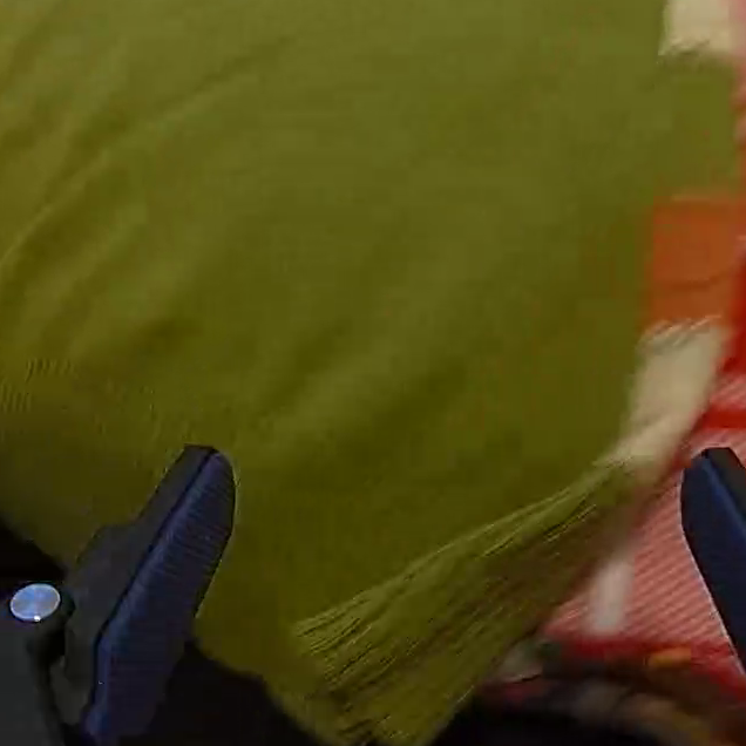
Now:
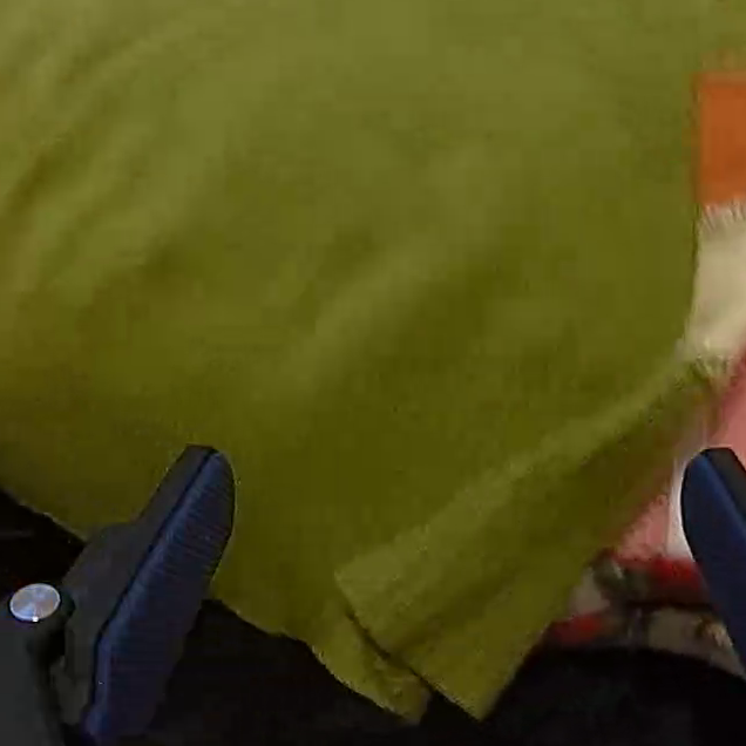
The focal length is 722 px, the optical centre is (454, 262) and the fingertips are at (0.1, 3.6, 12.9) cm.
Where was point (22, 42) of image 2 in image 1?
[40, 104]
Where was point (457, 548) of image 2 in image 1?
[404, 611]
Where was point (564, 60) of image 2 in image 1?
[536, 175]
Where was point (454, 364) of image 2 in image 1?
[410, 449]
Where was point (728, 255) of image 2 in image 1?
[663, 371]
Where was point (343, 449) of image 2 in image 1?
[309, 516]
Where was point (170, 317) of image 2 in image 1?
[162, 383]
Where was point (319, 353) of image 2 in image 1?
[293, 427]
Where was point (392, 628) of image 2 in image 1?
[344, 671]
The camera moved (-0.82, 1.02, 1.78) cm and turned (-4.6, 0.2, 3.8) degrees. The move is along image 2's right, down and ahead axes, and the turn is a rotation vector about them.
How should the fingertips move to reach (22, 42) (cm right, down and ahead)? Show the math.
In image 1: (40, 104)
Lens distortion: too large to triangulate
Depth by eye ≈ 22.6 cm
Right of the camera ≈ -16.2 cm
Down from the camera ≈ -8.2 cm
From the fingertips = (right, down, depth) - fingertips = (-16.2, -8.2, 22.6) - (0.1, 3.6, 12.9) = (-16.3, -11.8, 9.7) cm
Would closing now pinch that exact spot? no
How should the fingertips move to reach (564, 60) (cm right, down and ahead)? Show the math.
In image 1: (536, 175)
Lens distortion: too large to triangulate
Depth by eye ≈ 17.2 cm
Right of the camera ≈ 2.7 cm
Down from the camera ≈ -5.0 cm
From the fingertips = (right, down, depth) - fingertips = (2.7, -5.0, 17.2) - (0.1, 3.6, 12.9) = (2.6, -8.6, 4.3) cm
Would closing now pinch that exact spot? no
